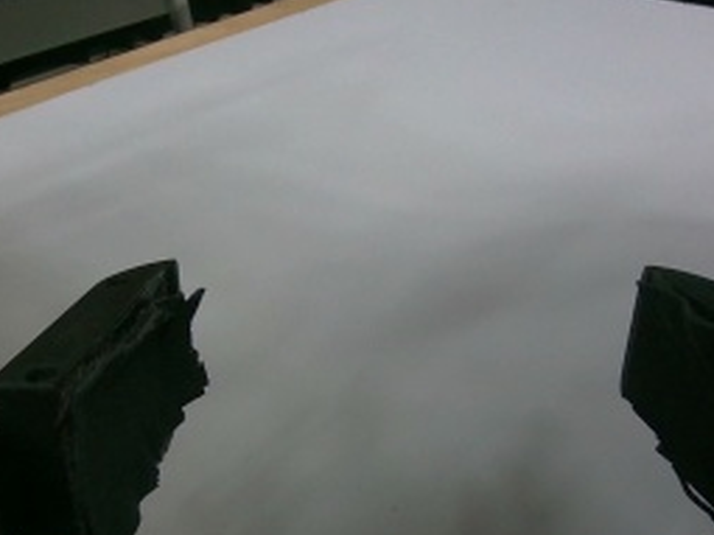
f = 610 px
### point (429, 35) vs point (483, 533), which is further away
point (429, 35)

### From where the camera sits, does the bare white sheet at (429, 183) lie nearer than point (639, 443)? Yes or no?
No.

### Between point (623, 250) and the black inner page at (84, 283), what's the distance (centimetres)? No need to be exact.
Not in view.

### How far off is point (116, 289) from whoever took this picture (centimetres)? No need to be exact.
9

